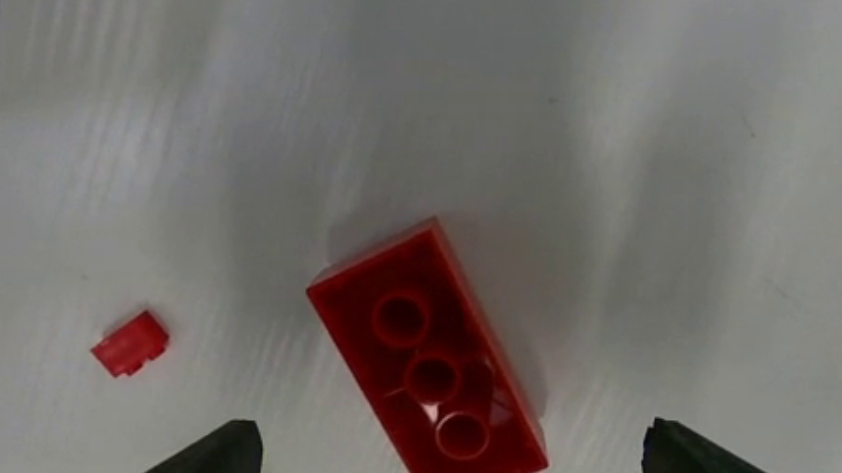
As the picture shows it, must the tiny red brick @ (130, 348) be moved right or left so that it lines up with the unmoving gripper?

Right

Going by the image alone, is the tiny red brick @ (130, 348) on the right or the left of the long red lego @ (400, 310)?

Left

